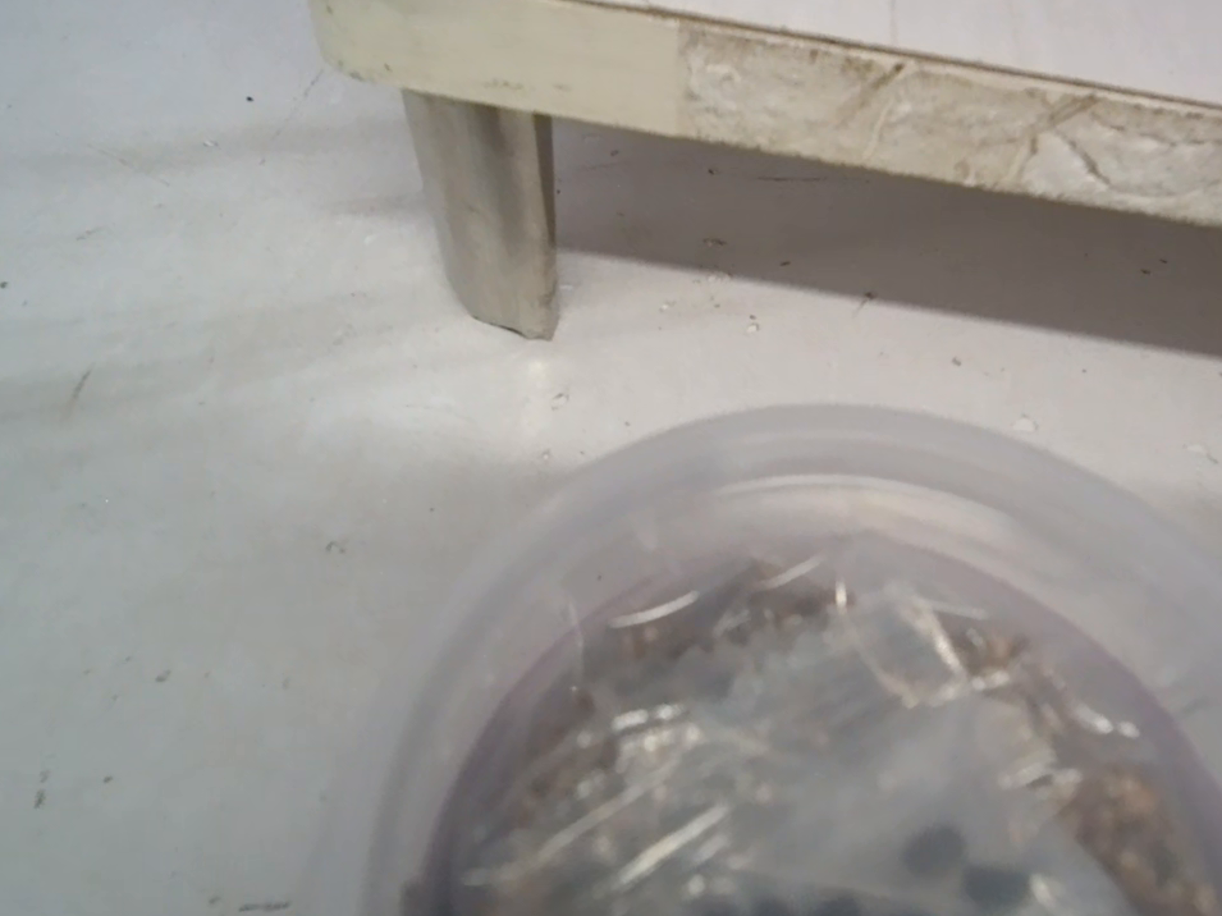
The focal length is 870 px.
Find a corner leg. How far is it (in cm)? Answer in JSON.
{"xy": [484, 149], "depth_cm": 13.5}
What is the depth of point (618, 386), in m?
0.161
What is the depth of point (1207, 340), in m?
0.182
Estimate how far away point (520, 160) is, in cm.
13.8
